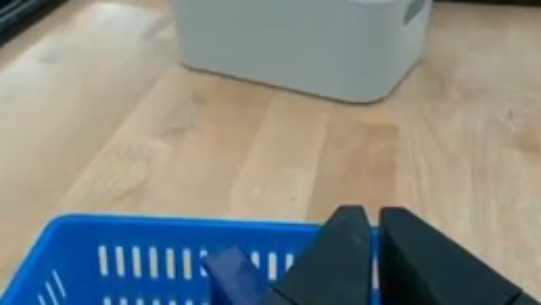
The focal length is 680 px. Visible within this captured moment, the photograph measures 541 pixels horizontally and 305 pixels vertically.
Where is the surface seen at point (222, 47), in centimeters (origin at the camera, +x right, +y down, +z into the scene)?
(-3.6, -8.2, 52.1)

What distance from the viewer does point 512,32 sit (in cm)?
62.6

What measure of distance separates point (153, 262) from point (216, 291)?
47 mm

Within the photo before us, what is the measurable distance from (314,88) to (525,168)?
16.2 cm

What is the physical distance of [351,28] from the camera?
0.459 meters

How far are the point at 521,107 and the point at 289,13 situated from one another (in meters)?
0.185

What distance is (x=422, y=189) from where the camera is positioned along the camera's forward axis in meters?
0.402

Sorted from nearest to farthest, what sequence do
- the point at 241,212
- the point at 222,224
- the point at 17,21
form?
the point at 222,224 → the point at 241,212 → the point at 17,21

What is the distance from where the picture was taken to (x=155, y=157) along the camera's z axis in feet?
1.432

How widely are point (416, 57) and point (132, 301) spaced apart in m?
0.342

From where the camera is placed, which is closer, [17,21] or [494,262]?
[494,262]

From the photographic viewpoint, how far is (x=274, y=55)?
1.649ft

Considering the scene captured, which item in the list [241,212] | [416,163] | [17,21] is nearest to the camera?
[241,212]

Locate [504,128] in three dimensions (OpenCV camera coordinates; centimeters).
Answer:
(16.4, -1.7, 46.4)

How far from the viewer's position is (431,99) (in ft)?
1.651

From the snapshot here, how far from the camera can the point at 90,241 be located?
0.933 ft

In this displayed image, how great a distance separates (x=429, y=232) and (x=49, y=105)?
0.450 meters

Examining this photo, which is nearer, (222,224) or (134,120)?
(222,224)

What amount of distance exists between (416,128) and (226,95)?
14.5cm

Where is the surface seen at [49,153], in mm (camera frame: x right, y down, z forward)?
(-142, 0, 443)

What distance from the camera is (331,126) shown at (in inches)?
18.48

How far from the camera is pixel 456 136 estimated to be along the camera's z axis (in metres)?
0.456

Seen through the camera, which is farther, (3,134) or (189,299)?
(3,134)
